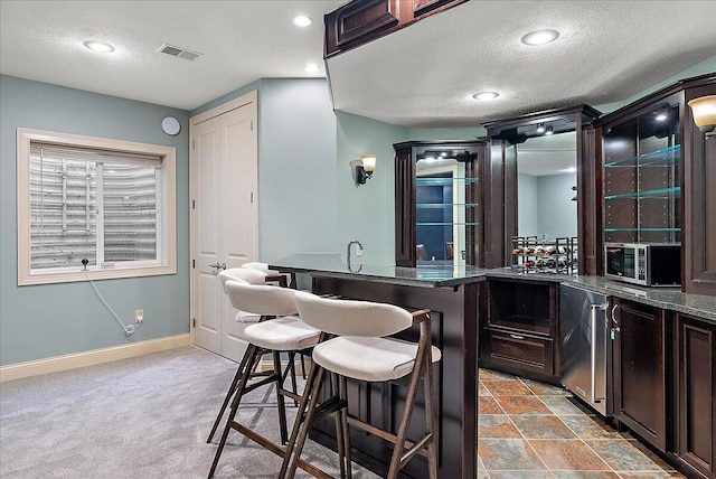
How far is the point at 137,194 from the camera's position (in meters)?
4.50

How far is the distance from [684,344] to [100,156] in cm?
497

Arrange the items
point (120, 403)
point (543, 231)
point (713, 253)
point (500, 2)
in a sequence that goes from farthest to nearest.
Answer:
point (543, 231) > point (120, 403) > point (713, 253) > point (500, 2)

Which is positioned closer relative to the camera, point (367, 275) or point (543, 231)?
point (367, 275)

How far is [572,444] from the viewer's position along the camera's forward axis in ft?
7.95

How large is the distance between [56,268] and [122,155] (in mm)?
1295

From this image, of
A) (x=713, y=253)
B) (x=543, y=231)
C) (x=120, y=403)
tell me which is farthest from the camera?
(x=543, y=231)

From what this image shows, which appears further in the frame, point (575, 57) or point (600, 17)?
point (575, 57)

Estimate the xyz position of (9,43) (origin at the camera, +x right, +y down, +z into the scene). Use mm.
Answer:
(-2538, -1430, 2990)

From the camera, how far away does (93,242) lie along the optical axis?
4242 mm

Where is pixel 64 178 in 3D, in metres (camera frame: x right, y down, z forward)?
(-2.89, -0.60, 4.04)

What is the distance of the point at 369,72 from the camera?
2.82 m

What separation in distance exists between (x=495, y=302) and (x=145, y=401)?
9.72 feet

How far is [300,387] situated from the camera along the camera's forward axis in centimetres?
333

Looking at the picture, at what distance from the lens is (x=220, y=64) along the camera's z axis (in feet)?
11.1

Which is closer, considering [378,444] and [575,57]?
[378,444]

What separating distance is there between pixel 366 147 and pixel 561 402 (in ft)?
9.06

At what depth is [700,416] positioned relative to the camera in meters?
1.96

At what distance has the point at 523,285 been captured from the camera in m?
3.73

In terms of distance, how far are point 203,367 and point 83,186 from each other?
2215mm

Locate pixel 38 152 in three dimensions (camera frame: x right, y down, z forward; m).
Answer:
(-3.00, -0.81, 3.85)

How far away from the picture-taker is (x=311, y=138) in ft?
12.4

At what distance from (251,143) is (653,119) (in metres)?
3.22
